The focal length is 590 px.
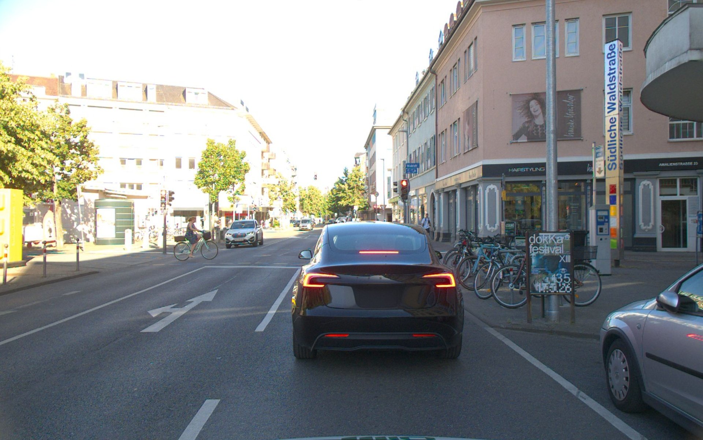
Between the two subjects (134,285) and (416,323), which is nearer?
(416,323)

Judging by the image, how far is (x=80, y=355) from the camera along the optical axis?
6.76 meters

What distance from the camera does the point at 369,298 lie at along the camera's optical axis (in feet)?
18.7

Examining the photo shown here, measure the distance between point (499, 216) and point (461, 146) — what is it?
644 centimetres

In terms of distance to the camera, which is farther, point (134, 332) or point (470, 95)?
point (470, 95)

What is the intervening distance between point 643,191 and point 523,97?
21.1ft

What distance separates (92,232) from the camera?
4218cm

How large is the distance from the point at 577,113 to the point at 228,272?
1732 cm

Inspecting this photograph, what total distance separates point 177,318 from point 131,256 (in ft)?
64.9

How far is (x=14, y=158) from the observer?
20.6 meters

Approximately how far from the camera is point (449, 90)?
1409 inches

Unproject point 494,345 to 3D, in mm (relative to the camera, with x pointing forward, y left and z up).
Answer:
(7176, -1667, -1486)

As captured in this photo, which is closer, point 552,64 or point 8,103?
point 552,64

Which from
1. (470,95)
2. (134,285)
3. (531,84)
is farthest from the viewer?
(470,95)

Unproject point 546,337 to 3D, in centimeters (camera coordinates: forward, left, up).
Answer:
(761, -244, -149)

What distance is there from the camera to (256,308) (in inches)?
395

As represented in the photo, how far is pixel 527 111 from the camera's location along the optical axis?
1056 inches

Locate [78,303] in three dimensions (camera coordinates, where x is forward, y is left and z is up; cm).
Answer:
(1154, 544, -161)

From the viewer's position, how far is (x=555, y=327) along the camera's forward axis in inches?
318

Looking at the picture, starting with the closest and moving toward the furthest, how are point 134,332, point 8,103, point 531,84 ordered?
point 134,332, point 8,103, point 531,84

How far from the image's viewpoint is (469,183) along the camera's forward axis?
30.4 metres

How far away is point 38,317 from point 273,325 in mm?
4305

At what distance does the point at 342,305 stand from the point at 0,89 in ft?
61.7
